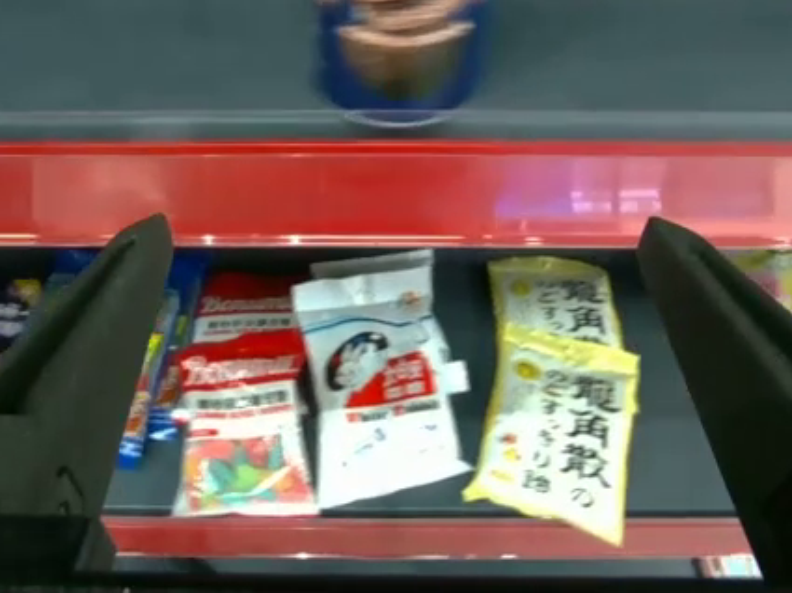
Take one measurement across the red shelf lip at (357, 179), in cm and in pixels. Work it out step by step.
Real size ≈ 3.9 cm
Edge pixels: (357, 140), (357, 243)
Apparent size = 243 − 140 = 103 px
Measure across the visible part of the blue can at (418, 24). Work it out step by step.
Real size ≈ 5.6 cm
Edge pixels: (319, 24), (485, 24)
Apparent size = 485 − 319 = 166 px
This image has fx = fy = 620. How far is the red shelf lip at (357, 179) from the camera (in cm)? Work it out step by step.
Distance = focal length × real size ÷ apparent size = 620 × 3.9 ÷ 103 = 23.5 cm
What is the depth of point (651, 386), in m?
0.63
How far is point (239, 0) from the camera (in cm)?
30.6
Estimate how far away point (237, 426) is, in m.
0.57
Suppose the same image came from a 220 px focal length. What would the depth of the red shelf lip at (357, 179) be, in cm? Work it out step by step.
Distance = focal length × real size ÷ apparent size = 220 × 3.9 ÷ 103 = 8.3 cm
